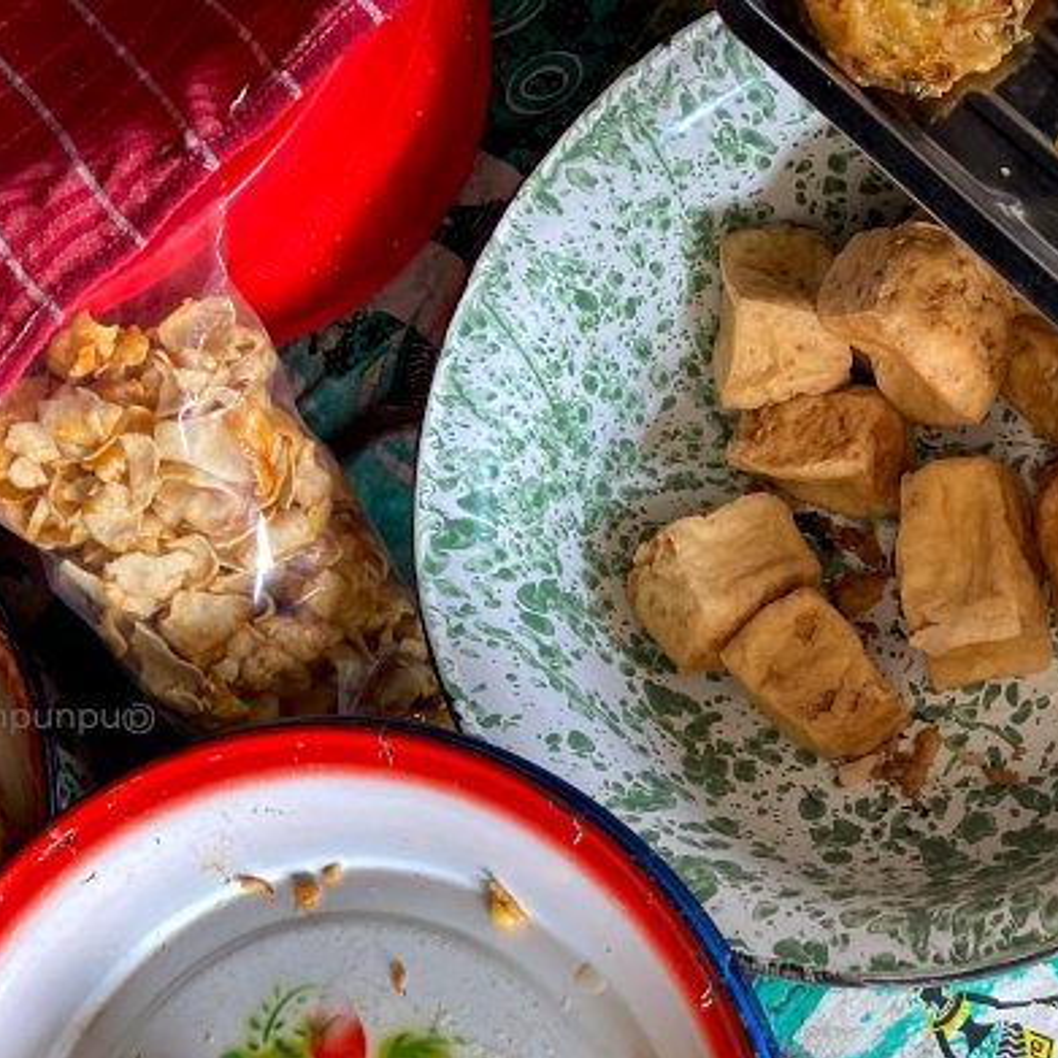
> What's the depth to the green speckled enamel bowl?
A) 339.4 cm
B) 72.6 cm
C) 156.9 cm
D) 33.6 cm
B
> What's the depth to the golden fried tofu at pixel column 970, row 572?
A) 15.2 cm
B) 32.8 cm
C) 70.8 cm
C
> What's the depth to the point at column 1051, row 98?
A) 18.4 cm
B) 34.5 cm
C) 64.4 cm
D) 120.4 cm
C
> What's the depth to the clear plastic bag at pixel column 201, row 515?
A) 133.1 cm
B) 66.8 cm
B
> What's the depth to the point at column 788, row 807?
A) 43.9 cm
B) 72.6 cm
B
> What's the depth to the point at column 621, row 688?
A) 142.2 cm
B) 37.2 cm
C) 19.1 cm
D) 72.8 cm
D
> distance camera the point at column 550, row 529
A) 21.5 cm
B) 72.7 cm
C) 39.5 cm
B
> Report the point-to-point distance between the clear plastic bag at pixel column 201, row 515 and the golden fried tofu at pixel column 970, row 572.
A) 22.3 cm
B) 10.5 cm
A
